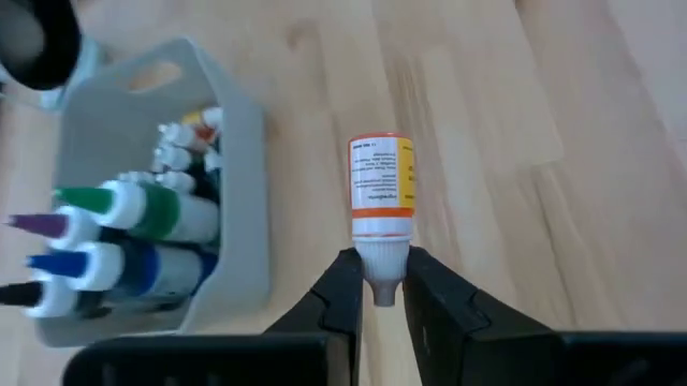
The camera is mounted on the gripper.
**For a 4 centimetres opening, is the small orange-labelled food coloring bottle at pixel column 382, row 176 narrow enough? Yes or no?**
Yes.

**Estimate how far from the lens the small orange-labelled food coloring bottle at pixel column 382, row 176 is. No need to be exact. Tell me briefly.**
Looks like 10 centimetres.

